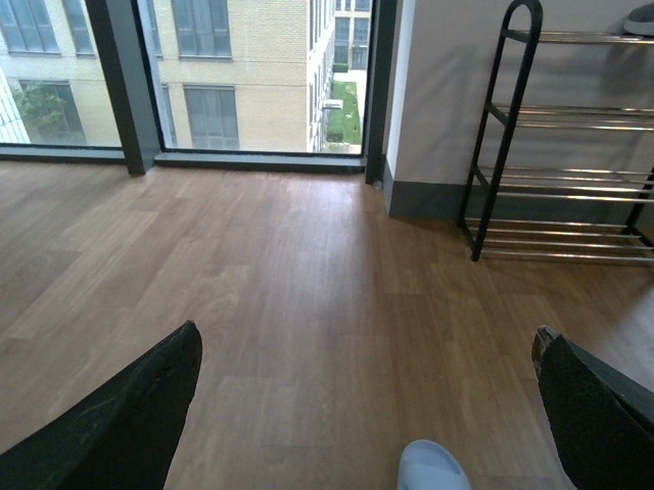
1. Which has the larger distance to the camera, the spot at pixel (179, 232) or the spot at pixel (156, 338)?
The spot at pixel (179, 232).
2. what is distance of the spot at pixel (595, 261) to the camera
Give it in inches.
40.7 inches.
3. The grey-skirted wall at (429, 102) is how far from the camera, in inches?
42.0 inches.
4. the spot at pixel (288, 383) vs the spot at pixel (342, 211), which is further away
The spot at pixel (342, 211).
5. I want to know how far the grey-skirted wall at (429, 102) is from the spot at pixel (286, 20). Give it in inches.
25.6 inches.
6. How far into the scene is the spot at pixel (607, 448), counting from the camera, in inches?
3.0 inches.
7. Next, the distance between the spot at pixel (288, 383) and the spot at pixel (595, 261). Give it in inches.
33.4 inches.
